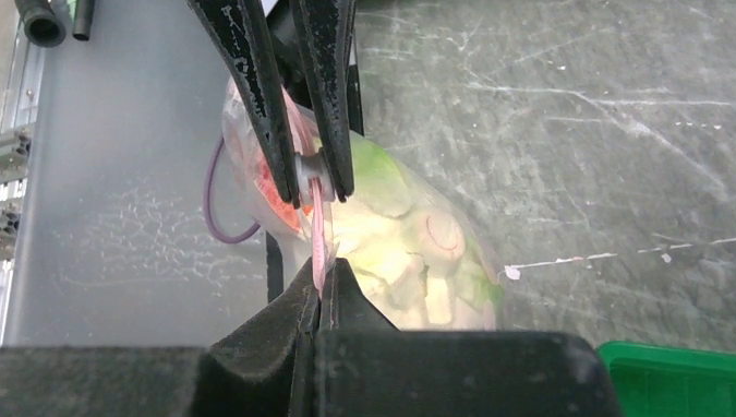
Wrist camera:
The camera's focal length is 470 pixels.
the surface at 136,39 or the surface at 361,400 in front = the surface at 361,400
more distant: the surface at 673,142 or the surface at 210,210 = the surface at 210,210
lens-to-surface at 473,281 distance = 10 inches
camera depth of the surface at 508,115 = 19 inches
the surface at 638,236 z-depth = 17 inches
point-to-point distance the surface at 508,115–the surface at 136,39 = 21 inches
